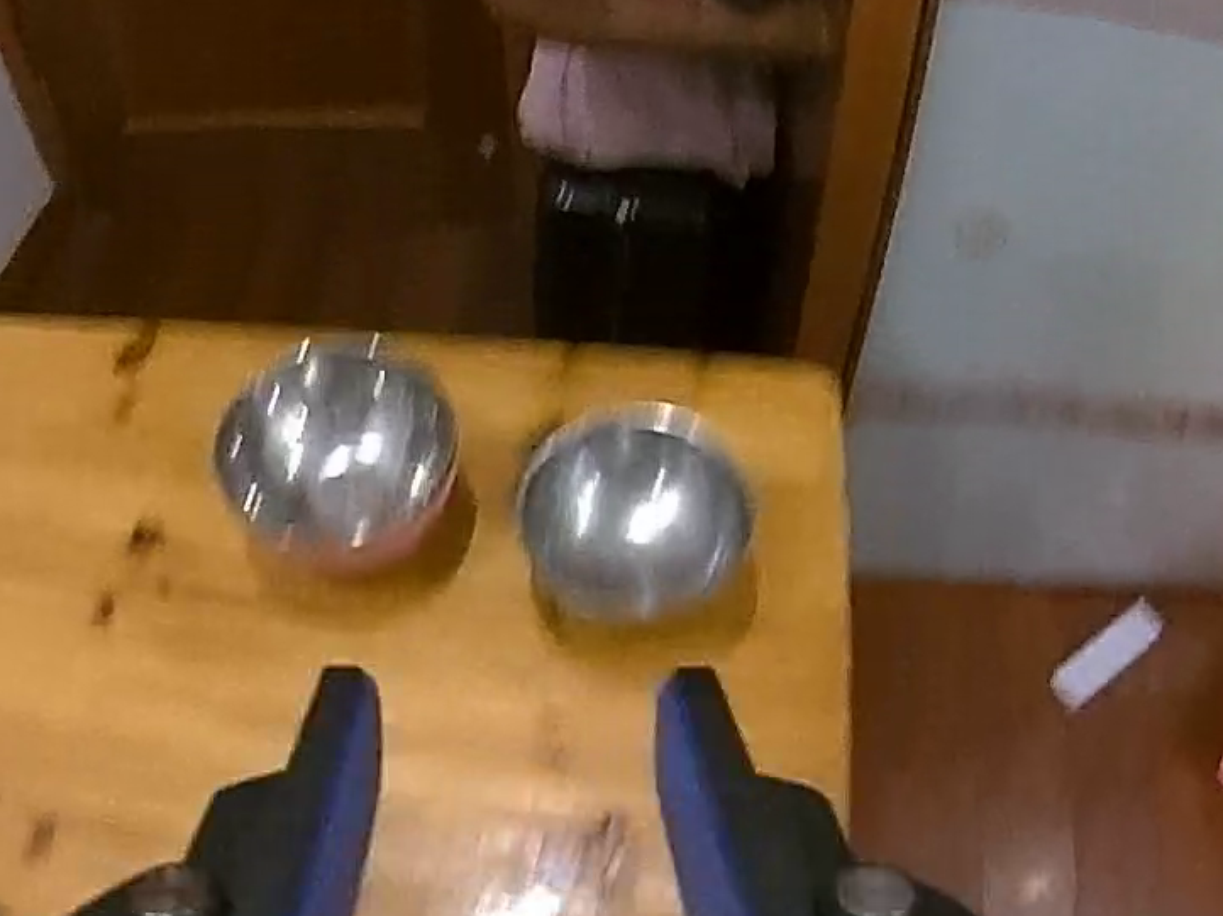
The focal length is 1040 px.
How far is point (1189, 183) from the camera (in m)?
0.725
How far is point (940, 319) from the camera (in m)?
0.896
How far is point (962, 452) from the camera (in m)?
1.045
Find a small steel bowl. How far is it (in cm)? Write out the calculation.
Position in the image: (639, 517)
Edge pixels: (525, 549), (742, 477)
Apparent span = √((742 − 525)² + (549 − 477)²) = 229 px
True span ≈ 10.9 cm
Depth = focal length × true span ÷ apparent span = 1040 × 10.9 ÷ 229 = 49.5 cm
